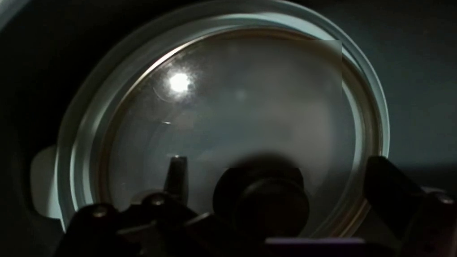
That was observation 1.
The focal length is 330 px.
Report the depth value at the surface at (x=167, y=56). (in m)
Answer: 0.175
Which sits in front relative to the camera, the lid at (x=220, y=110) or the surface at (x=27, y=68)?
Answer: surface at (x=27, y=68)
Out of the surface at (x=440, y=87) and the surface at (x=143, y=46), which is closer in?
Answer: surface at (x=143, y=46)
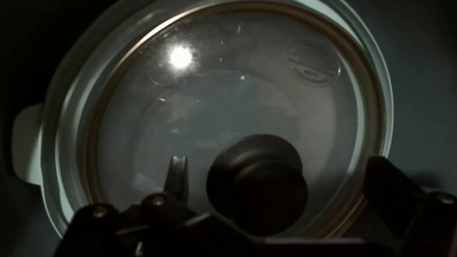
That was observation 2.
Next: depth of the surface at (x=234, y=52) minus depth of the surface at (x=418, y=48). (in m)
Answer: -0.028
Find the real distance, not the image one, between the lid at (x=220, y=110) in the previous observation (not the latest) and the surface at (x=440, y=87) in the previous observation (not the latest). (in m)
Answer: 0.132
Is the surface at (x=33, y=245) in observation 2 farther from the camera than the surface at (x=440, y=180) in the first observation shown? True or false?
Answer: false
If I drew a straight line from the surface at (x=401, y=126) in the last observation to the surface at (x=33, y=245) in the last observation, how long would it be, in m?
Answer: 0.243
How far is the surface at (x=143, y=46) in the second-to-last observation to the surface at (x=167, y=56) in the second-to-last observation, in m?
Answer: 0.014
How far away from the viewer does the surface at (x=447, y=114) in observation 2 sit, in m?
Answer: 0.227
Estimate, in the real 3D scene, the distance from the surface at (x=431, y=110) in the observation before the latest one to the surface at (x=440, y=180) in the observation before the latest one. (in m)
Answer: 0.049
